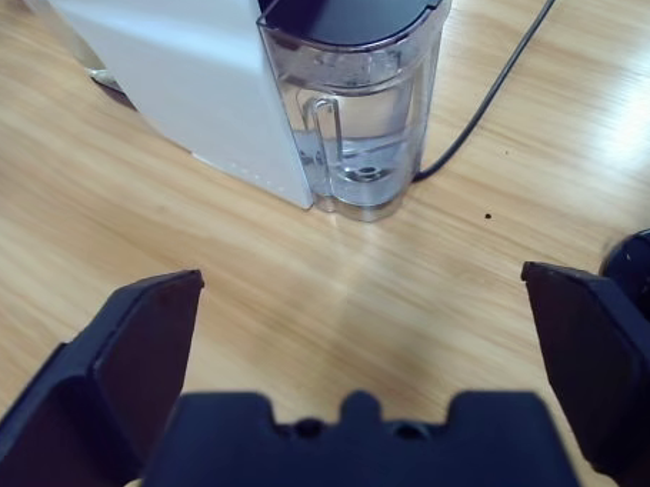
Let me check the distance from the point at <290, 104> to the point at <10, 53>. (in cm) A rough figure will do. Answer in JSON.
Answer:
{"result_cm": 41}
How far from the camera would you say the point at <10, 53> is? (in cm) A rough figure will do. Answer in JSON.
Answer:
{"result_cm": 49}
Determine whether the point at <290, 104> is positioned farther from the camera than the point at <92, 234>. Answer in JSON.
Answer:
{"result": false}
am i right that the point at <65, 99> is further from camera than the point at <480, 262>
Answer in JSON.
Answer:
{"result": true}
Report the depth value at the point at <375, 382>. (in cm) A rough figure will do. Answer in JSON.
Answer:
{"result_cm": 29}
distance from camera to the point at <623, 353>? (in cm) A rough figure will do. Answer in JSON.
Answer:
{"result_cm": 7}
How far is the point at <480, 262> from the point at <623, 353>? (in cm) A rough figure will do. Answer in JSON.
Answer:
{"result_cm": 26}
